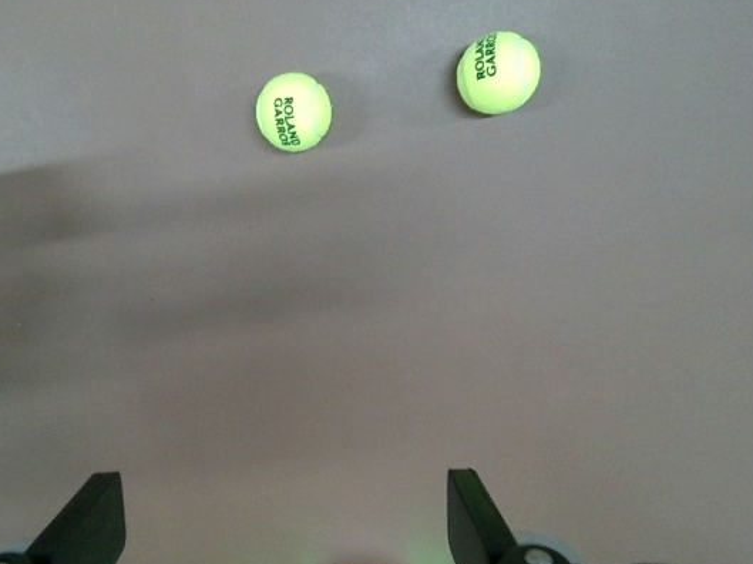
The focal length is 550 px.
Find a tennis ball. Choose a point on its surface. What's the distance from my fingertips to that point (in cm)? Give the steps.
Where the fingertips would meet: pixel (285, 480), depth ~ 16.4 cm
Tennis ball: pixel (500, 67), depth ~ 44.7 cm
Forward = object depth - fingertip depth = 44.7 - 16.4 = 28.3 cm
Right of the fingertips ~ 15.6 cm
Down from the fingertips ~ -23.3 cm
Distance = sqrt(forward**2 + right**2 + down**2) = sqrt(28.3**2 + 15.6**2 + (-23.3)**2) = 39.8 cm
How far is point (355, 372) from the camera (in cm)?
60.7
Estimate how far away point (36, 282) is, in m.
0.596
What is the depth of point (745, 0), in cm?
47.4
